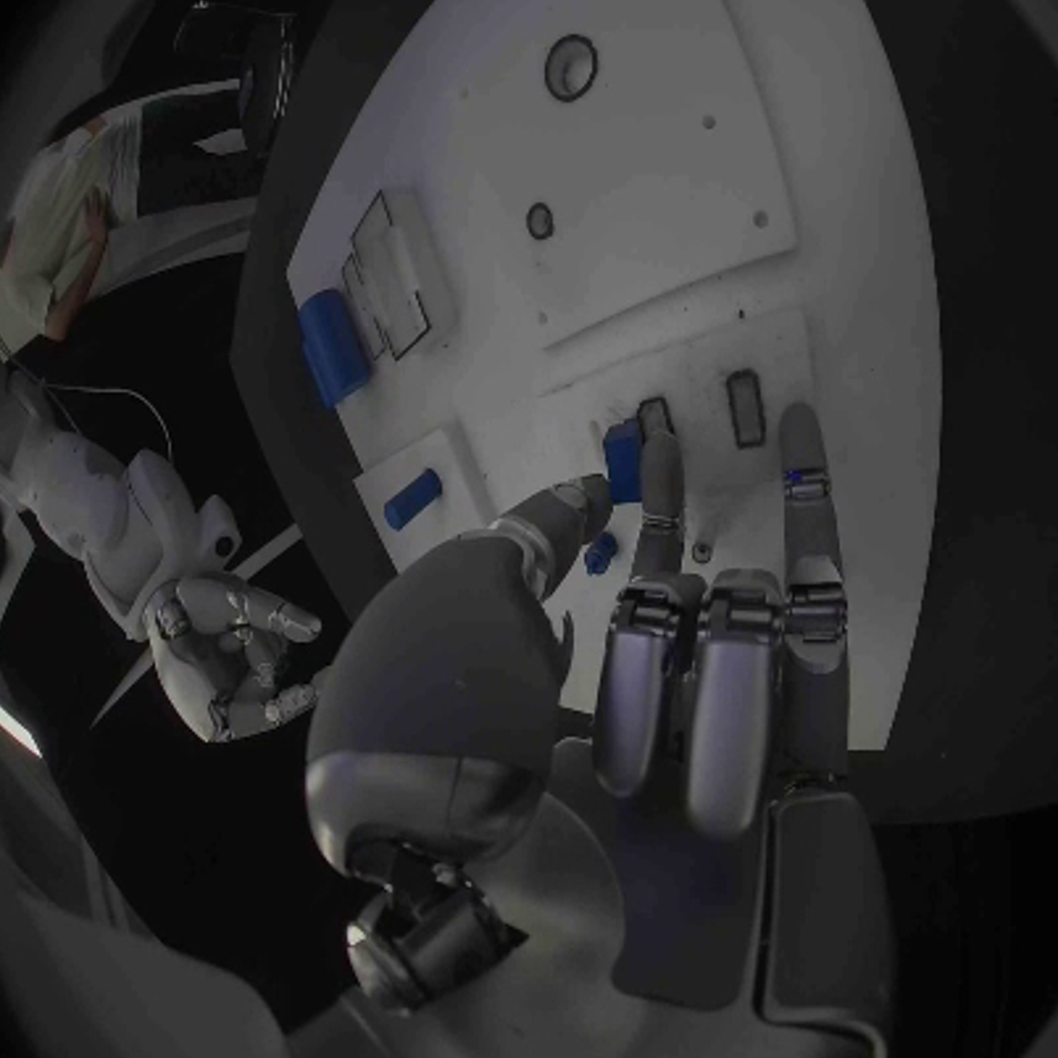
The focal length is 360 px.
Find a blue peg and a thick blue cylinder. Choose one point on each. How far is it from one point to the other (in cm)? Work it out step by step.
Blue peg: pixel (411, 498), depth: about 20.4 cm
Thick blue cylinder: pixel (332, 343), depth: about 19.4 cm
Difference in the image plane: about 10.7 cm
Depth difference = 20.4 - 19.4 = 1.0 cm
Straight-line distance = sqrt(difference in the image plane^2 + depth difference^2) = sqrt(10.7^2 + 1.0^2) = 10.7 cm
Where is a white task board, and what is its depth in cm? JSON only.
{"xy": [656, 169], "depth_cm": 9.6}
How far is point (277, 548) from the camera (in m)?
1.174
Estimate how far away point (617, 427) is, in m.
0.147
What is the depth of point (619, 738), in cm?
7.7
